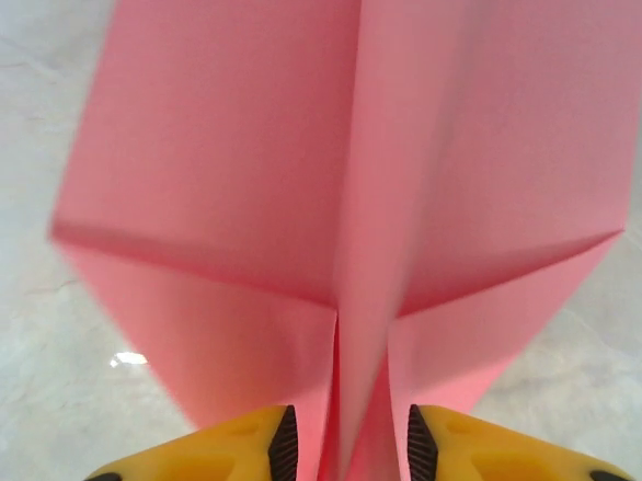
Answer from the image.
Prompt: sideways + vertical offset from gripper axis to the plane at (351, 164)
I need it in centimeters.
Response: 0.0 centimeters to the left; 5.2 centimeters up

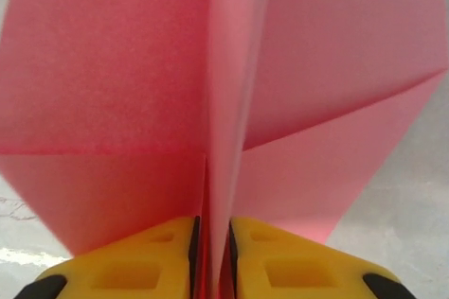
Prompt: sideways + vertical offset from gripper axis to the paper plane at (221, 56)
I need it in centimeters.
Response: 0.2 centimeters to the right; 4.1 centimeters up

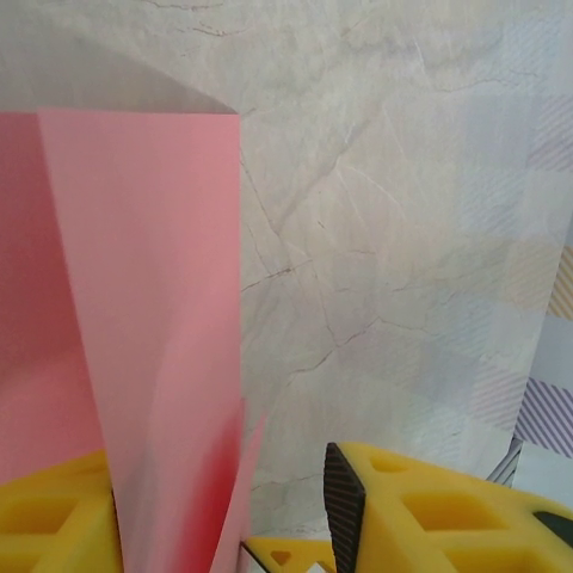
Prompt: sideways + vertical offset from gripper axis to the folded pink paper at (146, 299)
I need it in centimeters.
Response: 2.5 centimeters to the left; 1.4 centimeters up

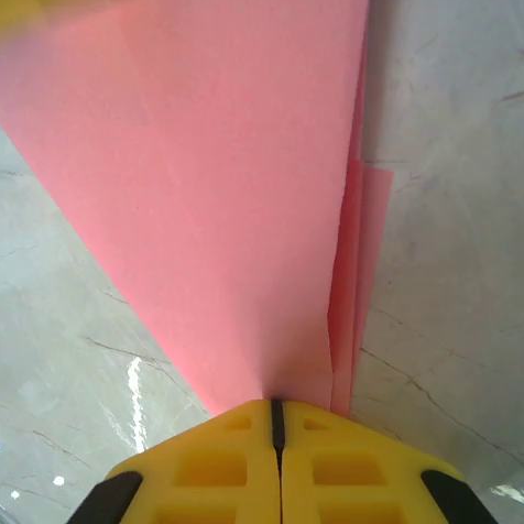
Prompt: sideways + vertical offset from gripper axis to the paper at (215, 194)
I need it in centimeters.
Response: 1.2 centimeters to the left; 4.9 centimeters up

